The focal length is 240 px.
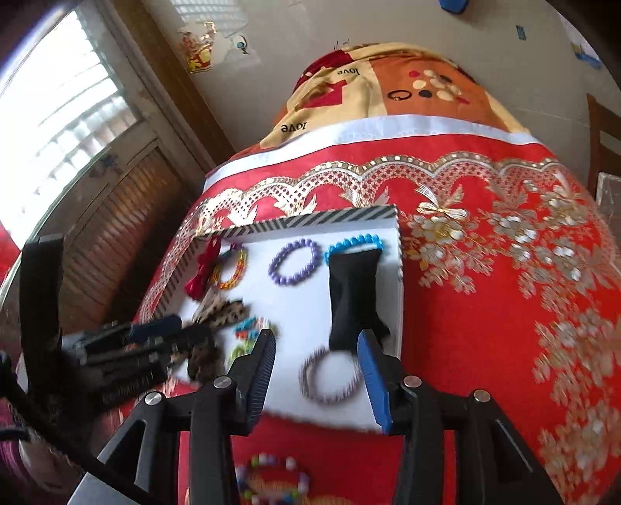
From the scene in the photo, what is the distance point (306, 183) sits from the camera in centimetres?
35.5

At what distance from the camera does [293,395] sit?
7.92 inches

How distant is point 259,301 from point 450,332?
0.698 ft

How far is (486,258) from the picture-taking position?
0.684 feet

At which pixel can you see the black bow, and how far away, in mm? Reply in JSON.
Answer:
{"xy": [355, 295], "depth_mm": 200}

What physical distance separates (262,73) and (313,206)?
539mm

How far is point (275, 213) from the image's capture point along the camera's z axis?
0.368m

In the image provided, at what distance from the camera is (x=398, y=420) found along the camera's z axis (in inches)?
2.47

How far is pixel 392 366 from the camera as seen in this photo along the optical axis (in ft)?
0.281

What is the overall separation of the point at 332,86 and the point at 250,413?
619 millimetres

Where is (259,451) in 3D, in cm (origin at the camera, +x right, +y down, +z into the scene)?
(-5.0, 16.5, 17.7)

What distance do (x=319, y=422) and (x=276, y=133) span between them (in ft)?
1.581

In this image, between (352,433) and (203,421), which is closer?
(203,421)

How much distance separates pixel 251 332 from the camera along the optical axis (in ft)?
0.828

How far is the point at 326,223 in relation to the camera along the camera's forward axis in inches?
11.69

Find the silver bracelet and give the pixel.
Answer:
(330,379)

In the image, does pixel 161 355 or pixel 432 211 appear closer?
pixel 161 355

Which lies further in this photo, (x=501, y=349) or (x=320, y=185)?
(x=320, y=185)

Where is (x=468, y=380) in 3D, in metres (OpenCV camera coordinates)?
(0.130, 0.087, 0.155)
